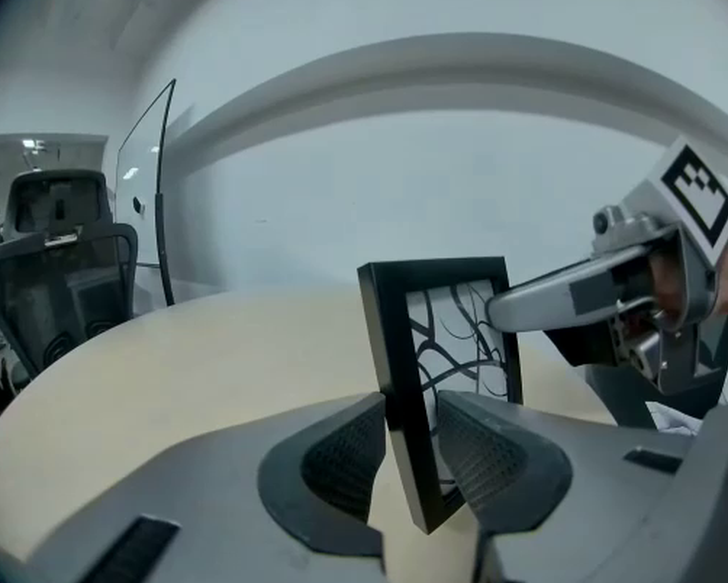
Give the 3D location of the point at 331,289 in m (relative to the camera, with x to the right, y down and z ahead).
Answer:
(-0.109, -0.007, 0.735)

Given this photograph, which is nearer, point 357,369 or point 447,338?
point 447,338

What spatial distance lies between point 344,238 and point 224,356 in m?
0.54

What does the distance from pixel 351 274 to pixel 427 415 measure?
0.71 m

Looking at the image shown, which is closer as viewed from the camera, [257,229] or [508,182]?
[508,182]

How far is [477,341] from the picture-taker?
11.8 centimetres

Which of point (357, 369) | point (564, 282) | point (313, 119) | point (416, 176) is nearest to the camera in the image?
point (564, 282)

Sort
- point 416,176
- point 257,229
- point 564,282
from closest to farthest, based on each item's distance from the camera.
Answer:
point 564,282
point 416,176
point 257,229

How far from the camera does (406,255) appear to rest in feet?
2.26

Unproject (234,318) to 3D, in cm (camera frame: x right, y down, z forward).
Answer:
(-31.8, 6.4, 51.4)

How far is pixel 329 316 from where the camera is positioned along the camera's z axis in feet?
1.68

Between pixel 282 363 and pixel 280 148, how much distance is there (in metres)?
0.87

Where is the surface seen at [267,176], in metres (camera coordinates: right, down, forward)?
(-0.423, -0.483, 0.862)

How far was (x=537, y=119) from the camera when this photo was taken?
416mm

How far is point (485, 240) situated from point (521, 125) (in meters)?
0.38

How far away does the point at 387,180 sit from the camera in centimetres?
65.8

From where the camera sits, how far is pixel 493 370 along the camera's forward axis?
0.394 ft

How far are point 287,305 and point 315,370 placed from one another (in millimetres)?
319

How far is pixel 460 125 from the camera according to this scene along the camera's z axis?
1.710 ft

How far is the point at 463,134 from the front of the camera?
52.5 cm

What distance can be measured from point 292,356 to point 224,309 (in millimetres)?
345

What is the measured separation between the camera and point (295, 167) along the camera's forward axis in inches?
31.27

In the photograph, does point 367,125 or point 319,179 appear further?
point 319,179
